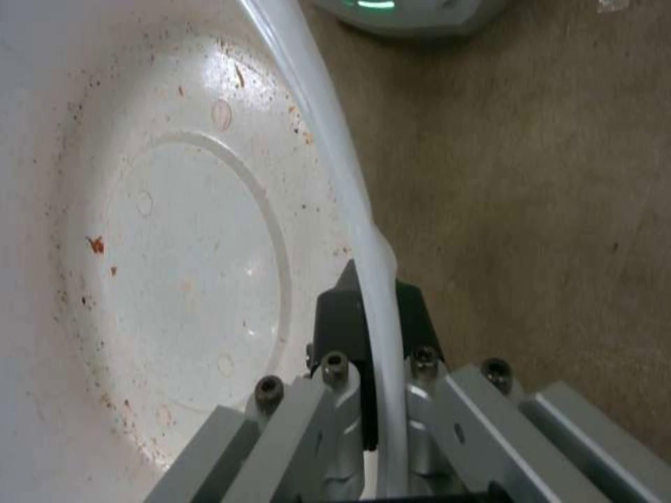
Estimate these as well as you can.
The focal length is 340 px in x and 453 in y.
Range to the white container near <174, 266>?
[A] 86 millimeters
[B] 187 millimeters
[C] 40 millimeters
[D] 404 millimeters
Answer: [B]
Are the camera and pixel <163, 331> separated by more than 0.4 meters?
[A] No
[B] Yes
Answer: [A]
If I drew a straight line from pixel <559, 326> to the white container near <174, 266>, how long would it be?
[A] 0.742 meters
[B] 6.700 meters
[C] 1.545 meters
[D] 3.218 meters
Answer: [A]
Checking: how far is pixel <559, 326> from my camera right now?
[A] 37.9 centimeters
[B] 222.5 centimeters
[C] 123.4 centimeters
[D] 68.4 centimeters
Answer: [D]
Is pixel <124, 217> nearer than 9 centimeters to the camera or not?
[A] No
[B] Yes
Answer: [A]
